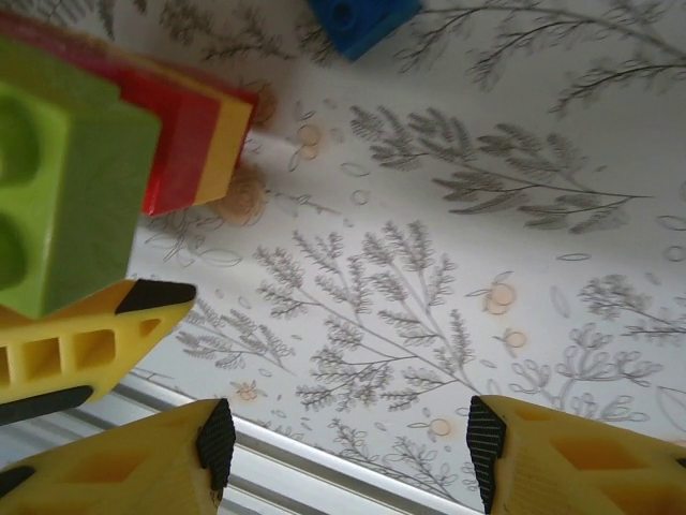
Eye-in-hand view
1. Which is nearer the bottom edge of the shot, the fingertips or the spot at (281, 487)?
the spot at (281, 487)
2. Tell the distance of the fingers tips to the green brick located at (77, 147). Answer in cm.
7.3cm
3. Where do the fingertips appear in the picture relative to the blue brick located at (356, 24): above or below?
below
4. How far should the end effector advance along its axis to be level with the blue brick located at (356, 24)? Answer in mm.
85mm
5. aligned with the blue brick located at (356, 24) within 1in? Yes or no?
no
